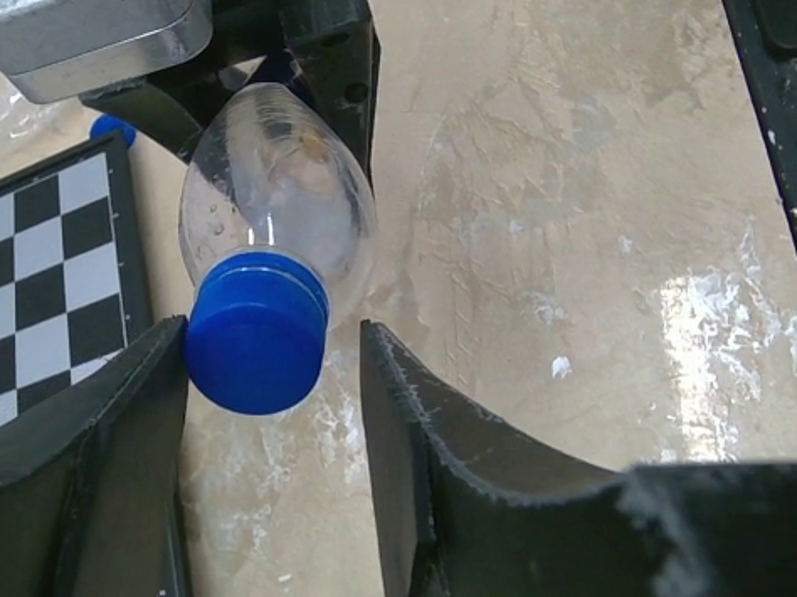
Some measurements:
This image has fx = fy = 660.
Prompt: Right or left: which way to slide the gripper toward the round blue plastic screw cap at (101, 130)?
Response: Left for the round blue plastic screw cap at (101, 130).

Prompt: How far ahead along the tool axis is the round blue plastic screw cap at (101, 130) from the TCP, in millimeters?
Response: Approx. 276 millimeters.

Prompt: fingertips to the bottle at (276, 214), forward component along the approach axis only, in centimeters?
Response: Roughly 3.0 centimeters.

